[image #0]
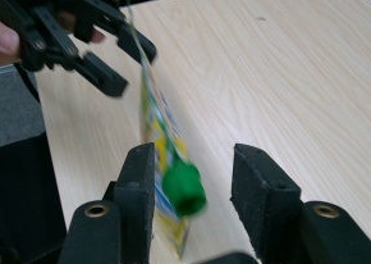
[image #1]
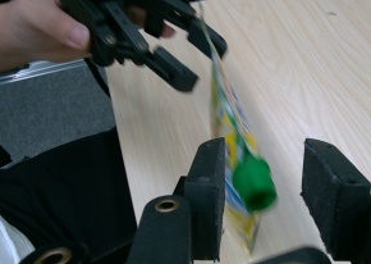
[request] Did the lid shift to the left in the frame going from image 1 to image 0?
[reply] Yes
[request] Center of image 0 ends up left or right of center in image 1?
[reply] Right
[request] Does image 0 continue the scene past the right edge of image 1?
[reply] Yes
